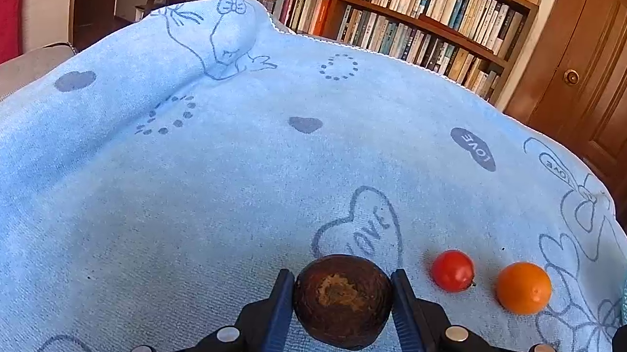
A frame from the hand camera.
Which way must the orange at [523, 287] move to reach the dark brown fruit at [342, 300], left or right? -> Left.
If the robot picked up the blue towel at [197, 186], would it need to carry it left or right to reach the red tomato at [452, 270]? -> Right.
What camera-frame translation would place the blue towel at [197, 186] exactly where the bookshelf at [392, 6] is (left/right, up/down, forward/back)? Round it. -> Right 31 cm, then up 84 cm, then forward 90 cm.
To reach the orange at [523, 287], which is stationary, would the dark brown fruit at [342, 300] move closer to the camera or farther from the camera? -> Farther.
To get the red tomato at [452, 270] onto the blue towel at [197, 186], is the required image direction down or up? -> Up.
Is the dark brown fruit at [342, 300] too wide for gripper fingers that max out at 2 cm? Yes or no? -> Yes.
